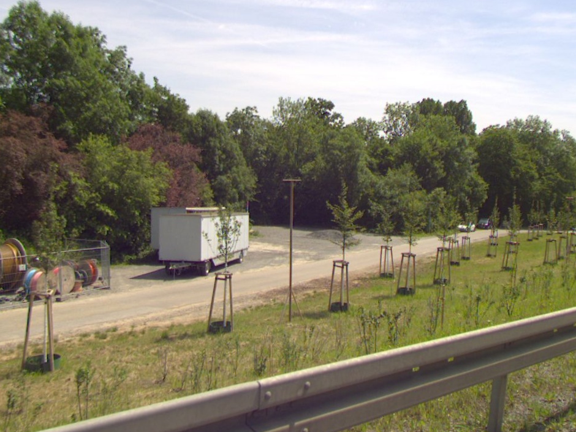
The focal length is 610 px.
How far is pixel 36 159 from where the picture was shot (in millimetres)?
35450

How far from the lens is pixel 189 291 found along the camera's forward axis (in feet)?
91.1

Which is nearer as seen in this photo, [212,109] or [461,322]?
[461,322]

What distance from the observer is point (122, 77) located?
5836 centimetres

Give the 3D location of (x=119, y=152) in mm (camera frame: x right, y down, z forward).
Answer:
(-11514, -4141, 40721)

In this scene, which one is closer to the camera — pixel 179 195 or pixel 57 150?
pixel 57 150

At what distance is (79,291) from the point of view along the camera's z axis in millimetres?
26152

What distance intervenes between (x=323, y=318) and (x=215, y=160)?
141 ft

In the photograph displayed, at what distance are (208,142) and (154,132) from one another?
1220cm

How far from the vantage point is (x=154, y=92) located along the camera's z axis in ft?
180

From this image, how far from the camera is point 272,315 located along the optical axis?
70.0 feet

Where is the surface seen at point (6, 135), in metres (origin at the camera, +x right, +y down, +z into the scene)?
(-17.26, -4.73, 36.25)

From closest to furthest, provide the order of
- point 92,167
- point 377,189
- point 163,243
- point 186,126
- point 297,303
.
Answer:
1. point 297,303
2. point 163,243
3. point 92,167
4. point 186,126
5. point 377,189

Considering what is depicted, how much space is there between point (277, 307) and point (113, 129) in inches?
1062

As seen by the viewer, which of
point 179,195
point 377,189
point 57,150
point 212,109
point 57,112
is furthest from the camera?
point 377,189

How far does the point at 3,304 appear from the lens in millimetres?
23268

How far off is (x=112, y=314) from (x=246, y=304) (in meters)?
6.12

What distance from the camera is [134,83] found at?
56401mm

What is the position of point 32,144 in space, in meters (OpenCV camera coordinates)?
(-15.69, -4.19, 36.35)

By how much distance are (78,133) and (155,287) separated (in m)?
19.6

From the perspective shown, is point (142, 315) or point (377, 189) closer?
point (142, 315)

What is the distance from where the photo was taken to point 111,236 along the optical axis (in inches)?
1500

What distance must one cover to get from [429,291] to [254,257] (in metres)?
19.2
